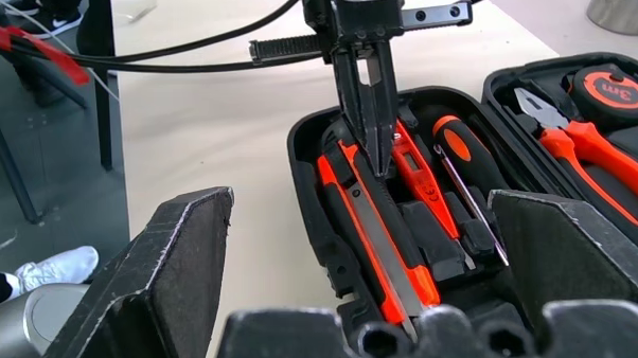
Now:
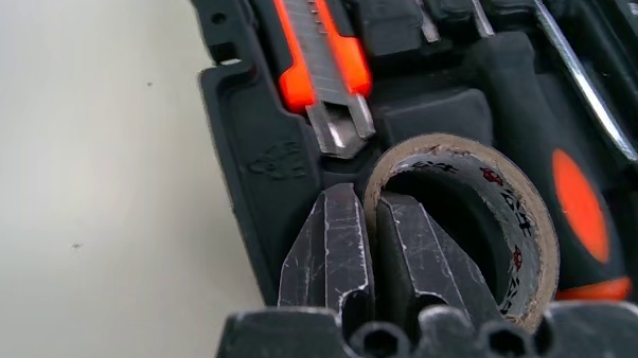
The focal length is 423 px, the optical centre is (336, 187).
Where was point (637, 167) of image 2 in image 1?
hidden
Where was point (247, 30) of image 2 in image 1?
[357, 274]
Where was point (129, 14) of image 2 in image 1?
[266, 258]
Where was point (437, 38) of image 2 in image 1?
[475, 266]
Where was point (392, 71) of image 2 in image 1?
[449, 286]
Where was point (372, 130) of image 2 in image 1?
hidden
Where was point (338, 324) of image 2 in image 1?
on the gripper
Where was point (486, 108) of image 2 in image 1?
[517, 315]
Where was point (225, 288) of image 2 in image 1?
out of view
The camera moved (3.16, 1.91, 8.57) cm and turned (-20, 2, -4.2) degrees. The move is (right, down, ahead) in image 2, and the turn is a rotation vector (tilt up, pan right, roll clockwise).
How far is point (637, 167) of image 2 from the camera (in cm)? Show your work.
In image 1: hidden, so can't triangulate
Depth ≈ 13.1 cm
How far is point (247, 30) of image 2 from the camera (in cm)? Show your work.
In image 1: (357, 274)
Lens distortion: small
With the camera's turn undone = (357, 274) rotated by (20, -2, 4.2) degrees = (341, 126)
Parallax in y = 126 − 30 = 96 px
Pixels from centre = 126 − 187 = -61 px
Depth = (focal length × move down − pixels from centre × move ahead) / parallax = (423 × 1.91 − (-61) × 8.57) / 96 = (807.93 − (-522.77)) / 96 = 1330.7 / 96 = 13.9 cm
